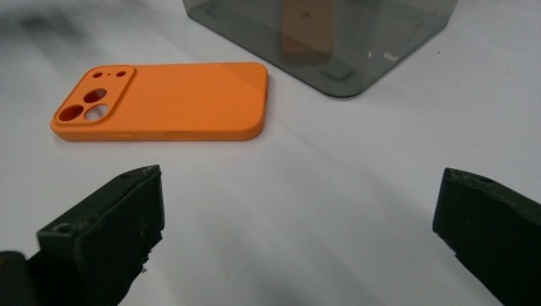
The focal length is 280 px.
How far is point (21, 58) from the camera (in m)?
0.279
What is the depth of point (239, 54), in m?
0.249
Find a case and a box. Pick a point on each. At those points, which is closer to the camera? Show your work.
Case: pixel (166, 101), depth ≈ 19.8 cm
Box: pixel (332, 38), depth ≈ 25.1 cm
Compare the depths: 19.8 < 25.1
Closer to the camera: case
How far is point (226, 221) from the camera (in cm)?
15.1
